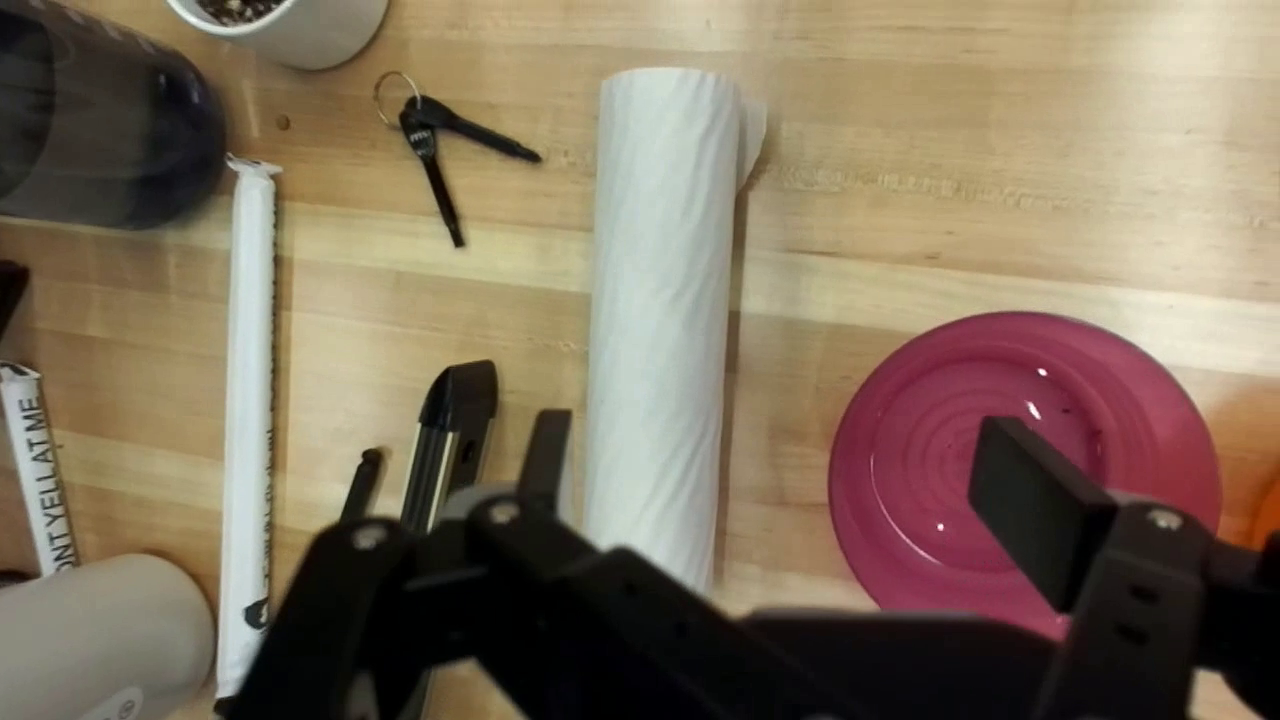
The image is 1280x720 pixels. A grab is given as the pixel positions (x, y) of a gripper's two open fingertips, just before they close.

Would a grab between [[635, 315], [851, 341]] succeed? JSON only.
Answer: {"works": false, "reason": "finger_hits_object"}

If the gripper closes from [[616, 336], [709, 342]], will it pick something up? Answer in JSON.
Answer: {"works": false, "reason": "too_narrow"}

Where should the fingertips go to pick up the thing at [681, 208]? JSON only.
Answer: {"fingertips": [[575, 333], [754, 345]]}

